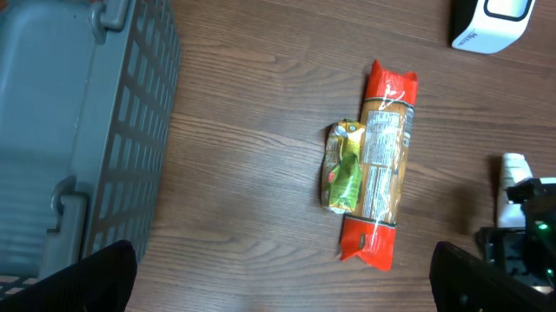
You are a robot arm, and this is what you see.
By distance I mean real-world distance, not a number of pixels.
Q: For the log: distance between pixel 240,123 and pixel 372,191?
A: The estimated distance from pixel 372,191 to pixel 240,123 is 220 mm.
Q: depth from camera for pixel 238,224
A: In camera coordinates, pixel 238,224 has a depth of 421 mm.
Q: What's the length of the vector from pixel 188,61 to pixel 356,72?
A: The Euclidean distance from pixel 188,61 to pixel 356,72 measures 266 mm.
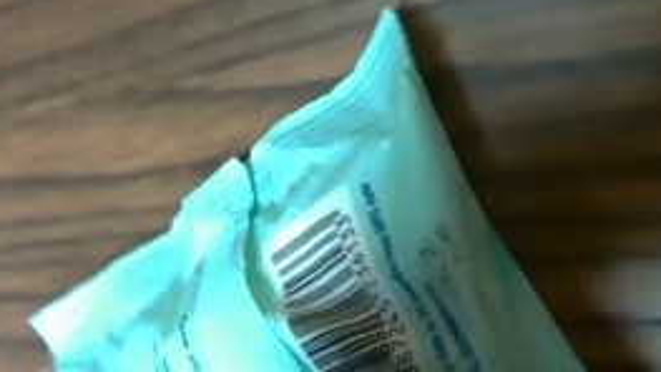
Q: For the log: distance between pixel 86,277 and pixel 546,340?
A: The estimated distance from pixel 546,340 to pixel 86,277 is 78 mm.
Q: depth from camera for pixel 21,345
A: In camera coordinates, pixel 21,345 has a depth of 156 mm.
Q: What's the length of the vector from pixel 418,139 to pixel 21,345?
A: The Euclidean distance from pixel 418,139 to pixel 21,345 measures 94 mm.
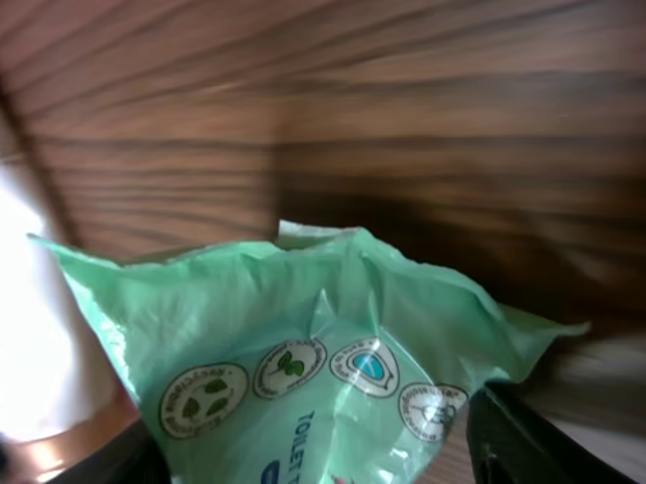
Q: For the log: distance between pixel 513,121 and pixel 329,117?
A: The estimated distance from pixel 329,117 to pixel 513,121 is 34 mm.
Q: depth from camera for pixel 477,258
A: In camera coordinates, pixel 477,258 has a depth of 79 mm.
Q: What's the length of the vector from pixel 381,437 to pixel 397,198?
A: The Euclidean distance from pixel 381,437 to pixel 397,198 measures 44 mm.
